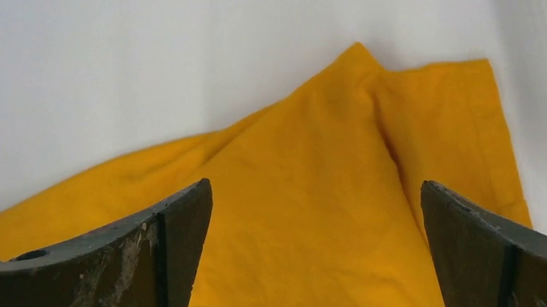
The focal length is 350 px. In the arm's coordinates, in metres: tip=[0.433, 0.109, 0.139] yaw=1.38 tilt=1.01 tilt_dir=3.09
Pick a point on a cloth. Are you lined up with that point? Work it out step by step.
Cloth: at (316, 262)
Spot straight below the gripper: (351, 187)
Error right in the picture ~ -0.027 m
Error up in the picture ~ -0.056 m
Picture right, in the arm's axes = (cos(yaw), sin(yaw)) = (cos(1.38), sin(1.38)) = (0.190, 0.982)
Picture up, in the arm's axes = (-sin(yaw), cos(yaw)) = (-0.982, 0.190)
Move = error right * picture right + error up * picture up = -0.027 * (0.190, 0.982) + (-0.056) * (-0.982, 0.190) = (0.050, -0.037) m
Target = tip + move = (0.433, 0.109) + (0.050, -0.037) = (0.483, 0.072) m
Length of the move = sqrt(0.050**2 + (-0.037)**2) = 0.062 m
Lined up (within 0.02 m)? 0.062 >= 0.02, so no
